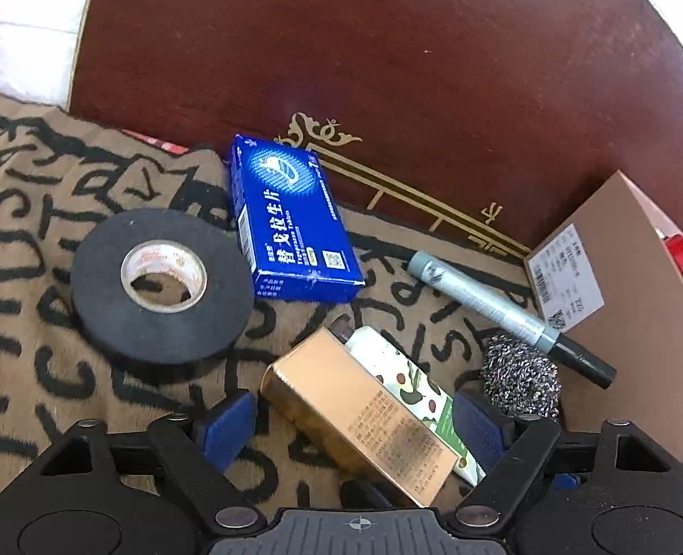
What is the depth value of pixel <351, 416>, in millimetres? 148 millimetres
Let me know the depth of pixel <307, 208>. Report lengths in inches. 8.6 inches
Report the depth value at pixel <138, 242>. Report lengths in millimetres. 157 millimetres
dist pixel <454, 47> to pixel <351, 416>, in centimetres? 21.3 centimetres
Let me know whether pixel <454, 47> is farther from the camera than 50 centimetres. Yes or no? no
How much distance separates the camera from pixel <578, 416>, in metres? 0.232 metres
